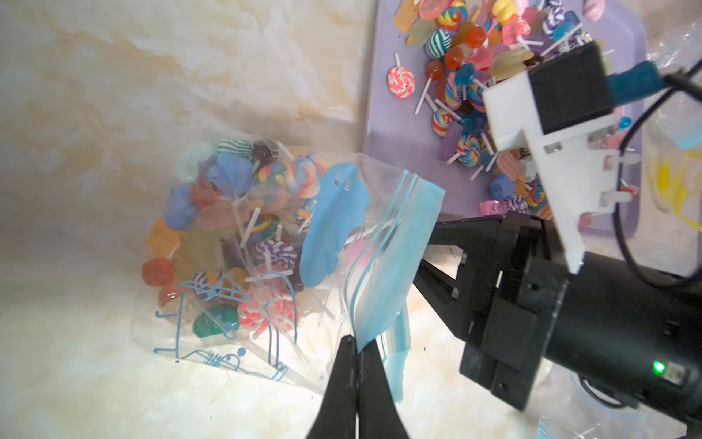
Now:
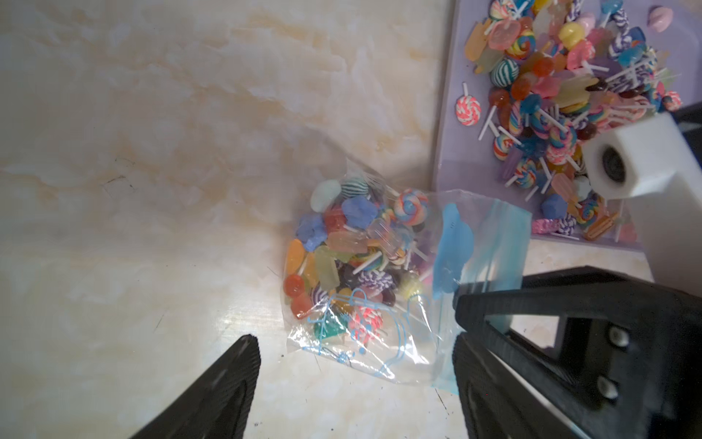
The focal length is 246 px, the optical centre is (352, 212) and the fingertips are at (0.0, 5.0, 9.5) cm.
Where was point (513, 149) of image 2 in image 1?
[452, 124]
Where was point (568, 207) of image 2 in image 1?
[516, 188]
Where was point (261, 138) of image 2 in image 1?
[149, 97]
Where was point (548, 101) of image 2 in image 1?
[485, 73]
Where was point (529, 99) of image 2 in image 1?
[462, 69]
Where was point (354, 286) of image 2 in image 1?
[249, 264]
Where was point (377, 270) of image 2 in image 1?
[273, 240]
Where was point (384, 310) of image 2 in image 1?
[291, 294]
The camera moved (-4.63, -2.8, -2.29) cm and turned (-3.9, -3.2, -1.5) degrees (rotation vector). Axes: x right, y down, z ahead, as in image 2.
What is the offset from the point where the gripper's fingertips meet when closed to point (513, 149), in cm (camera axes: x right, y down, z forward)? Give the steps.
Match in image 1: (452, 124)
Lens distortion: small
With the camera's turn undone = (452, 124) rotated by (3.9, 3.2, 1.5) degrees = (474, 105)
Disparity in y = 105 - 149 = -44 px
Pixels from centre = 105 - 212 = -107 px
Depth = (focal length × move down - pixels from centre × move ahead) / disparity = (246 × (-2.8) - (-107) × (-2.29)) / (-44) = (-688.8 - 245.03) / (-44) = -933.83 / (-44) = 21.2 cm
Right of the camera ≈ 13.9 cm
Down from the camera ≈ -5.0 cm
Offset = (right, down, depth) - fingertips = (13.9, -5.0, 21.2) - (0.0, 5.0, 9.5) = (13.9, -10.0, 11.7) cm
Between the fingers? no
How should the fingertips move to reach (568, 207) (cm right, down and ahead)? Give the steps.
Match in image 1: (516, 188)
Lens distortion: small
With the camera's turn undone = (516, 188) rotated by (3.9, 3.2, 1.5) degrees = (539, 174)
Disparity in y = 174 - 207 = -33 px
Pixels from centre = 174 - 212 = -38 px
Depth = (focal length × move down - pixels from centre × move ahead) / disparity = (246 × (-2.8) - (-38) × (-2.29)) / (-33) = (-688.8 - 87.02) / (-33) = -775.82 / (-33) = 23.5 cm
Right of the camera = (x - centre x) × depth / focal length = (568 - 352) × 23.5 / 246 = 20.6 cm
Down from the camera = (y - centre y) × depth / focal length = (207 - 212) × 23.5 / 246 = -0.5 cm
Offset = (right, down, depth) - fingertips = (20.6, -0.5, 23.5) - (0.0, 5.0, 9.5) = (20.6, -5.5, 14.0) cm
Between the fingers? no
